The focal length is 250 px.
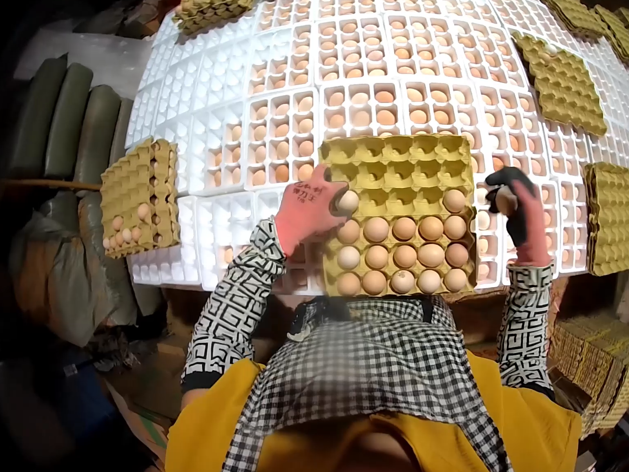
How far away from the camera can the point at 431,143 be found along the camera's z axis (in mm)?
396

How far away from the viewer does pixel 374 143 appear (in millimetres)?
434

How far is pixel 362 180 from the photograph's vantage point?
0.44 metres

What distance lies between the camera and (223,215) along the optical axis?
589 millimetres

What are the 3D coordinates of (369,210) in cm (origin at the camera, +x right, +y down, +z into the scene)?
(9.8, -4.6, 44.1)

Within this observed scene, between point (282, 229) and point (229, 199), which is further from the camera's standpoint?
point (229, 199)

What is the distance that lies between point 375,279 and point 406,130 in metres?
0.32

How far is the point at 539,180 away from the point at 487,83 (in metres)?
0.26

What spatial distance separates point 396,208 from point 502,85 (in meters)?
0.45

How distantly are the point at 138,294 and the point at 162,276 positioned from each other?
28.08 inches

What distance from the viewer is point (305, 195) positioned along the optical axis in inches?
14.28

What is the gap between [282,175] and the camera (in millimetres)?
576

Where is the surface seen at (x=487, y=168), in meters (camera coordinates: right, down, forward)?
(0.372, -0.152, 0.434)

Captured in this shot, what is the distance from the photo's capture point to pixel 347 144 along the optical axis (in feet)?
1.42

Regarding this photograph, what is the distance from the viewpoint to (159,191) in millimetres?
549

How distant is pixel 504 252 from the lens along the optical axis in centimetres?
43.1

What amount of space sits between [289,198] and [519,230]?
339mm

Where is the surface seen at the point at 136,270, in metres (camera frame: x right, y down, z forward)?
(-0.614, 0.112, 0.695)

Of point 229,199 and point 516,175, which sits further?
point 229,199

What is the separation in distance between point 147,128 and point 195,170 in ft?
1.02
